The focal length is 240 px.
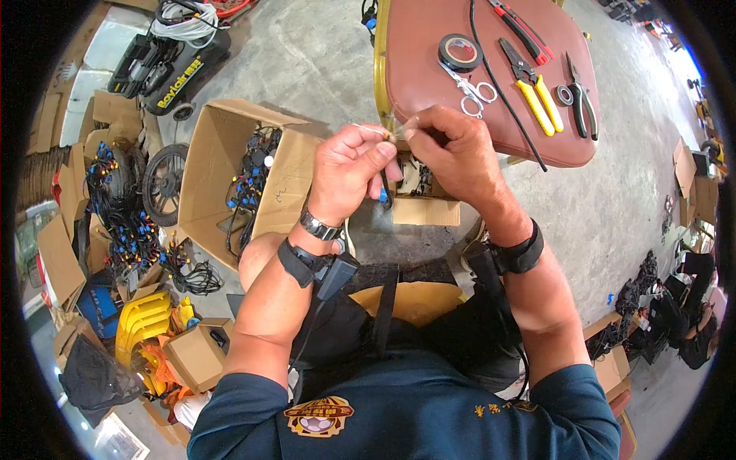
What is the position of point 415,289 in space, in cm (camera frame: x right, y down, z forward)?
(9.7, 13.0, 53.7)

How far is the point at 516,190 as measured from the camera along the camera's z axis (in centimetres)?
69.1

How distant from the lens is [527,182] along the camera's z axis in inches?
26.66

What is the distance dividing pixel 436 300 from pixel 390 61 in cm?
47.6

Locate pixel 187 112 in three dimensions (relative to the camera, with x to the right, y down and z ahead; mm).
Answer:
(-872, -567, 724)

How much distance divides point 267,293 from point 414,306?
1.123 feet

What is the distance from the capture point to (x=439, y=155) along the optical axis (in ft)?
0.709

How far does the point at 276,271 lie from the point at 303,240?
58 mm

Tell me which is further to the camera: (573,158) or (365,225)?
(365,225)

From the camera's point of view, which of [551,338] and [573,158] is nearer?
[551,338]

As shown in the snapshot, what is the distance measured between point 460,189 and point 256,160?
711 millimetres

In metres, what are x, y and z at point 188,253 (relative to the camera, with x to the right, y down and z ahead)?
(-0.992, 0.106, 0.972)

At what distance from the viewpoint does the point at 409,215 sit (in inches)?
25.50

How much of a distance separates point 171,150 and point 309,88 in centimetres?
68.9

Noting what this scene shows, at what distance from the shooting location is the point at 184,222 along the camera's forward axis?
0.581 meters

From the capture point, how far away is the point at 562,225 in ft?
2.253

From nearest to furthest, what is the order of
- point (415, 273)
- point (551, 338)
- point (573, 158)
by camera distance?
point (551, 338) → point (573, 158) → point (415, 273)

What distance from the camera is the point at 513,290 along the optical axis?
0.261m

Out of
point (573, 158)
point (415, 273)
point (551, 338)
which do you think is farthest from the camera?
point (415, 273)

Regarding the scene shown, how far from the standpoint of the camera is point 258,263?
33.0 centimetres

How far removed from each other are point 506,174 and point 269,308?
2.518 feet

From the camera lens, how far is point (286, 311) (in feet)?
0.943
